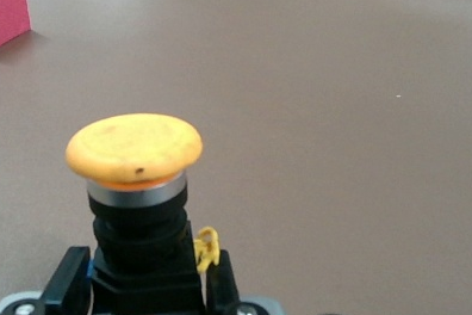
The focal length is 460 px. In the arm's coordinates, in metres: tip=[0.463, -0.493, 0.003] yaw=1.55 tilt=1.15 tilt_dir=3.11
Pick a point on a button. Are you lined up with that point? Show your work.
Button: at (134, 154)
Spot straight below the gripper: (147, 290)
Offset right in the picture ≈ -0.001 m
Offset up in the picture ≈ -0.011 m, after correcting for the viewing angle (in raw pixels, the point is above the landing spot)
Picture right, in the arm's axes = (cos(yaw), sin(yaw)) = (cos(1.55), sin(1.55)) = (0.021, 1.000)
Picture up, in the arm's axes = (-sin(yaw), cos(yaw)) = (-1.000, 0.021)
Move = offset right × picture right + offset up × picture up = -0.001 × (0.021, 1.000) + (-0.011) × (-1.000, 0.021) = (0.011, -0.001) m
Goal = tip + move = (0.463, -0.493) + (0.011, -0.001) = (0.474, -0.494) m
Distance to move = √(0.011² + (-0.001)²) = 0.011 m
Lined up (within 0.02 m)? 0.011 < 0.02, so yes
